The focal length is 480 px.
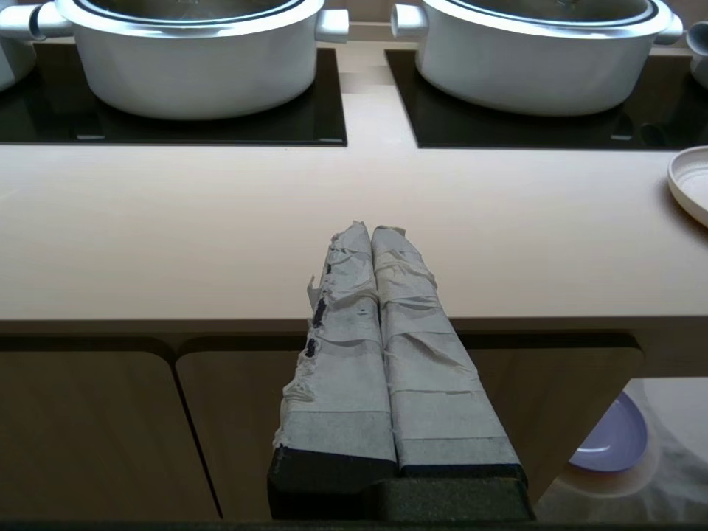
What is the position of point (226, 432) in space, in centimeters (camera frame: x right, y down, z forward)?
(-12.4, 16.1, 45.3)

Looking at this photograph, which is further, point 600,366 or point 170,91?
point 170,91

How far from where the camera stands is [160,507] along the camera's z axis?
1.820 ft

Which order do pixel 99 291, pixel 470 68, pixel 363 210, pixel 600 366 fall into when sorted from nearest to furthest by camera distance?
pixel 99 291, pixel 600 366, pixel 363 210, pixel 470 68

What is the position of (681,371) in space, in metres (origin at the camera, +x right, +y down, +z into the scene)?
(0.298, 0.096, 0.447)

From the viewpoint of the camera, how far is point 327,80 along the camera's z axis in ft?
2.331

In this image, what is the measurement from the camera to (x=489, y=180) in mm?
523

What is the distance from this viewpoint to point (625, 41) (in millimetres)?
575

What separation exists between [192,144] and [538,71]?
0.425m

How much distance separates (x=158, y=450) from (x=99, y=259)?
204 mm

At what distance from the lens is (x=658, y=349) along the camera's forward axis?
1.373ft

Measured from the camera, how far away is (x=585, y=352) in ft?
1.303

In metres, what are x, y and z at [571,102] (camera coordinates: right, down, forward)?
(0.277, -0.207, 0.626)

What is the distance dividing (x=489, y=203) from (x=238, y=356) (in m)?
0.288

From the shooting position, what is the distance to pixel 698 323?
0.396 metres

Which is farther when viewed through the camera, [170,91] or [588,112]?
[588,112]

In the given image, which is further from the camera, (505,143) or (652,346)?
(505,143)

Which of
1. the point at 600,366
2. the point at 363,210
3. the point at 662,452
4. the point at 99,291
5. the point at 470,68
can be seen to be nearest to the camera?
the point at 99,291

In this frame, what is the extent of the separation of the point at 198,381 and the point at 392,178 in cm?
28.3

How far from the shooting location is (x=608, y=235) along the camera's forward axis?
461 millimetres

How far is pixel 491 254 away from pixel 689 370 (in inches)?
8.41

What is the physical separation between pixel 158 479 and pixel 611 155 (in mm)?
636

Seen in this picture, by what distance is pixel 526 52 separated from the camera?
1.918 ft
